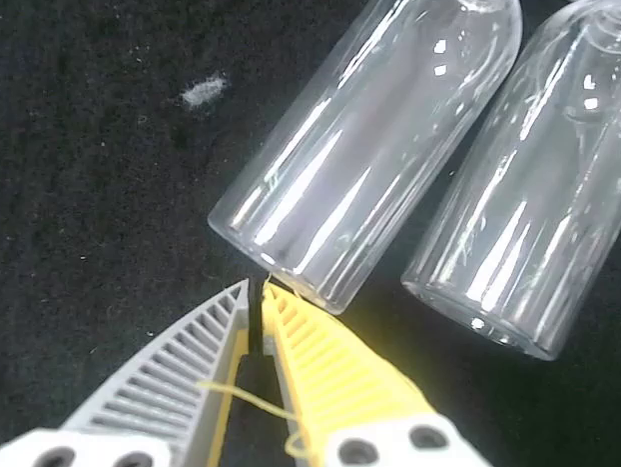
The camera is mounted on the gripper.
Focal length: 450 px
Quick sanity check: the spot at [303, 347] more than 200 millimetres out from the camera?
Nope
Distance of the spot at [484, 12] from the lens?
134 millimetres
Could you estimate how far the spot at [47, 72] is from the camera?
140 millimetres
the depth at the spot at [91, 381]?
133 millimetres
Would you say the spot at [46, 138] lies more than 70 millimetres from where the camera is?
Yep
